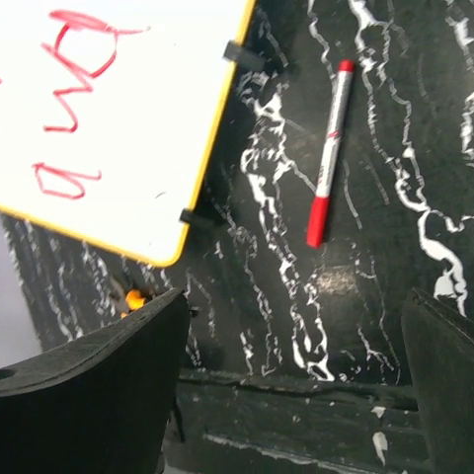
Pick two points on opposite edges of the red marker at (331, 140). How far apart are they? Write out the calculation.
True span ≈ 14.1 cm
Edge pixels: (312, 246), (347, 60)
Apparent span = √((347 − 312)² + (246 − 60)²) = 189 px
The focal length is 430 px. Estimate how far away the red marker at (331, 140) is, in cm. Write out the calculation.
Distance = focal length × true span / apparent span = 430 × 14.1 / 189 = 32.1 cm
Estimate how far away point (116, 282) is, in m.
0.531
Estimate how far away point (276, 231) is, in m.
0.379
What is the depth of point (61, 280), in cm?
63.5
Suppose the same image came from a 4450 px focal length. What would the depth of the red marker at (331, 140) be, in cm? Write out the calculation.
Distance = focal length × true span / apparent span = 4450 × 14.1 / 189 = 332.0 cm
